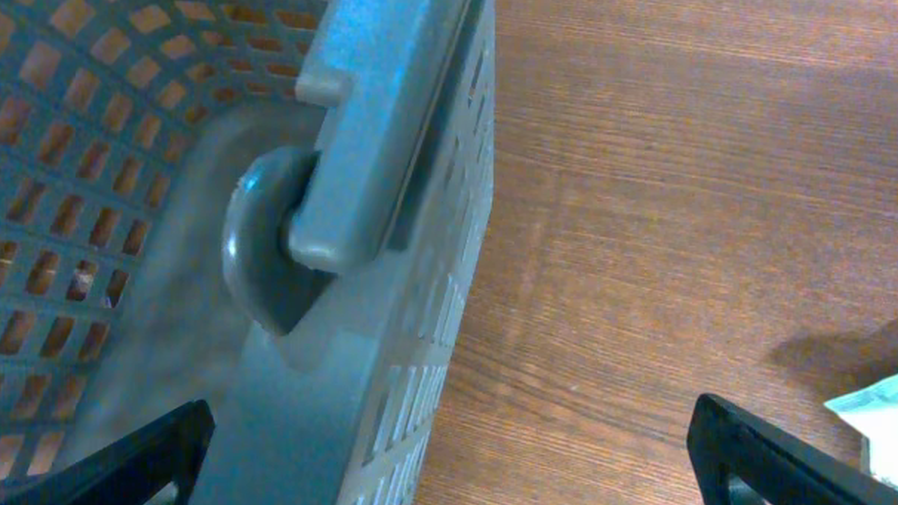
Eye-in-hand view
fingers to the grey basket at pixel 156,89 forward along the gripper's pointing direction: 27 cm
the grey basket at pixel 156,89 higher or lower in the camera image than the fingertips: higher
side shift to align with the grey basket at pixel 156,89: 20 cm to the left
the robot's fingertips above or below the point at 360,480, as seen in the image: above
